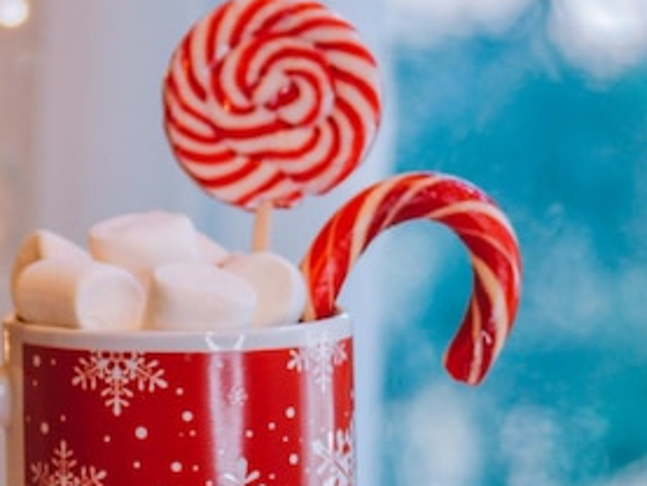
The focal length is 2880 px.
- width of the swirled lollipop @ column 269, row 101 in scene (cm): 5.1
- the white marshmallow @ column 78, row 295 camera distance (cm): 66.7
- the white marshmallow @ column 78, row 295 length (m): 0.031
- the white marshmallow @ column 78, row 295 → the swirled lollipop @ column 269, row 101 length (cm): 7.6
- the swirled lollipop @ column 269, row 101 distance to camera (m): 0.705
